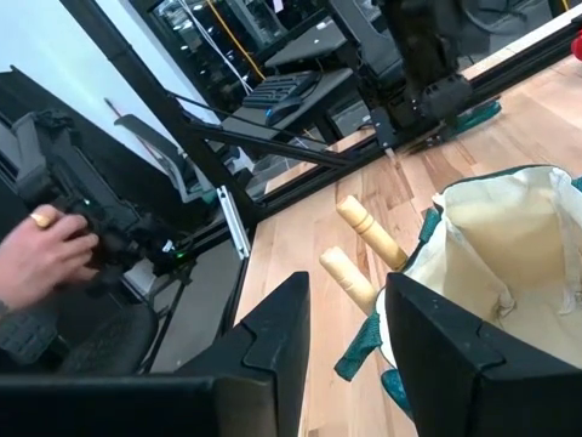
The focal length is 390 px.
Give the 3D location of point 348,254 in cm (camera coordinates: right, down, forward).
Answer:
(8.5, 5.2, 56.9)

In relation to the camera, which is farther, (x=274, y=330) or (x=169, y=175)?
(x=169, y=175)

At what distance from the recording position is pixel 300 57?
1321 mm

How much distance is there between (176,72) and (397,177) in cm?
345.3

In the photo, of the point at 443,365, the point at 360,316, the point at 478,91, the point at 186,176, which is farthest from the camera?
the point at 186,176

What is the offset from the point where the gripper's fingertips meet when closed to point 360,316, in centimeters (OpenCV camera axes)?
(6.6, 9.8, 35.4)

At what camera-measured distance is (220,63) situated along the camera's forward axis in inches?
141.77

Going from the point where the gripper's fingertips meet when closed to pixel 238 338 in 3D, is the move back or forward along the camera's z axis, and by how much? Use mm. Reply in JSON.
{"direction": "back", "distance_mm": 40}

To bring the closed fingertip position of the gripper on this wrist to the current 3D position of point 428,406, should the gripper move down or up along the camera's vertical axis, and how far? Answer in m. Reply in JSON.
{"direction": "down", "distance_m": 0.018}

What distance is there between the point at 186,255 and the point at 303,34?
1.05 m

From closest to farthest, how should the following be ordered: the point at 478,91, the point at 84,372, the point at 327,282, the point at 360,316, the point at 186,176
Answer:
the point at 360,316 < the point at 327,282 < the point at 478,91 < the point at 84,372 < the point at 186,176

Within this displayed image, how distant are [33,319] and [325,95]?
138.4cm

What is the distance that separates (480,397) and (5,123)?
9.891 ft

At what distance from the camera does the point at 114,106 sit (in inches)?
133.36

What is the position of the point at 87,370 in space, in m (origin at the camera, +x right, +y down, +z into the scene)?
(-0.733, 0.551, 1.457)

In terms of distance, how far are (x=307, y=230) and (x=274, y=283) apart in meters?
0.12

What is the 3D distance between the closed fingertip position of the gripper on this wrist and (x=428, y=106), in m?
0.45

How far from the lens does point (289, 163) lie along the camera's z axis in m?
0.99

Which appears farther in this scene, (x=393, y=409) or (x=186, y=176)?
(x=186, y=176)

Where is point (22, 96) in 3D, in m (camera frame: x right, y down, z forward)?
(-1.844, -0.839, 2.794)

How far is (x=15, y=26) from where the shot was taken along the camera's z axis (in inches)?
116.13

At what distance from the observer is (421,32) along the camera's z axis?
1.570 feet

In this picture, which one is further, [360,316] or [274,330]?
[360,316]

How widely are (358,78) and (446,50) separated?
0.754 ft

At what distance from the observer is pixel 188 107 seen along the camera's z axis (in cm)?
75.0

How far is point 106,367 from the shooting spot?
1.40 m

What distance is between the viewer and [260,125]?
3.766 feet
